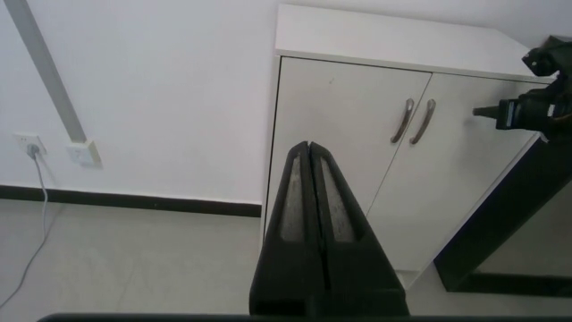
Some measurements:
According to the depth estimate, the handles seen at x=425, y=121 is 49.4cm from the camera.
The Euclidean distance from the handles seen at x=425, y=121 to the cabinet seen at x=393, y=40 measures 15.0cm.
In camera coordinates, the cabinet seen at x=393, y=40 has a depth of 50.5cm.
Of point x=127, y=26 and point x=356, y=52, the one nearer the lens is point x=356, y=52.
